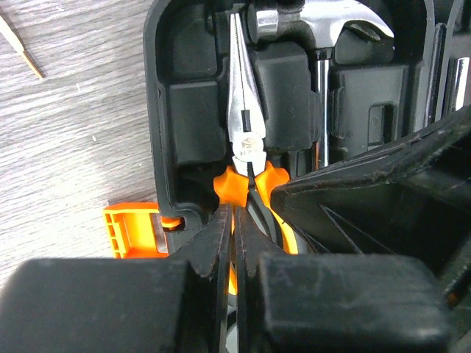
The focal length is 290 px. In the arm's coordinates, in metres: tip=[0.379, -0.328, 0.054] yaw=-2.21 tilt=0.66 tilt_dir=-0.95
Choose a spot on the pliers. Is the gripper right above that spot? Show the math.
Pliers: pixel (251, 174)
Spot straight below the gripper: (220, 192)
Gap right in the picture ~ 0.010 m
Gap up in the picture ~ 0.019 m
Picture right, in the arm's axes = (cos(yaw), sin(yaw)) = (cos(-2.21), sin(-2.21)) = (-0.597, -0.803)
Picture up, in the arm's axes = (-sin(yaw), cos(yaw)) = (0.803, -0.597)
Move = gap right * picture right + gap up * picture up = 0.010 * (-0.597, -0.803) + 0.019 * (0.803, -0.597) = (0.009, -0.019) m
Goal = tip + move = (0.379, -0.328) + (0.009, -0.019) = (0.388, -0.347) m
Length of the move = sqrt(0.009**2 + (-0.019)**2) = 0.021 m
Lined up (within 0.02 m)? 0.021 >= 0.02, so no
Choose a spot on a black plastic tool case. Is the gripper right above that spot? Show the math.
Black plastic tool case: pixel (388, 84)
Spot straight below the gripper: (220, 192)
Gap right in the picture ~ 0.087 m
Gap up in the picture ~ 0.064 m
Picture right, in the arm's axes = (cos(yaw), sin(yaw)) = (cos(-2.21), sin(-2.21)) = (-0.597, -0.803)
Picture up, in the arm's axes = (-sin(yaw), cos(yaw)) = (0.803, -0.597)
Move = gap right * picture right + gap up * picture up = 0.087 * (-0.597, -0.803) + 0.064 * (0.803, -0.597) = (-0.001, -0.108) m
Goal = tip + move = (0.379, -0.328) + (-0.001, -0.108) = (0.378, -0.436) m
Length of the move = sqrt((-0.001)**2 + (-0.108)**2) = 0.108 m
Lined up (within 0.02 m)? 0.108 >= 0.02, so no
